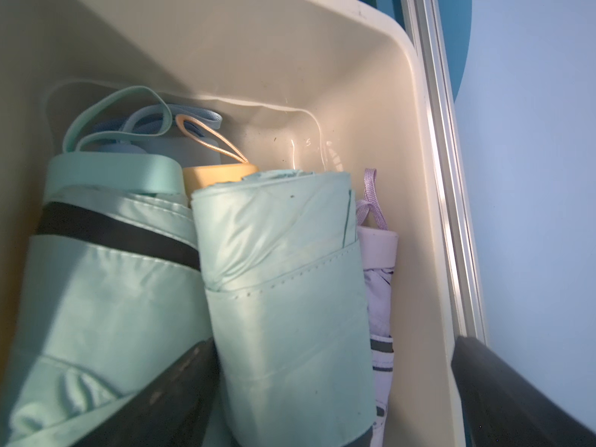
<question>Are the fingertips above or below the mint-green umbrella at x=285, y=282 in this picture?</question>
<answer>Below</answer>
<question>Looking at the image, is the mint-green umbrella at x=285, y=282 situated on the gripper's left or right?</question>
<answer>Left</answer>
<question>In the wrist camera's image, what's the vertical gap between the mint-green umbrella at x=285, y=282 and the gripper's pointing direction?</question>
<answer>0.030m up</answer>
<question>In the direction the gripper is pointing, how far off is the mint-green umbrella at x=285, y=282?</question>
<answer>0.005m</answer>
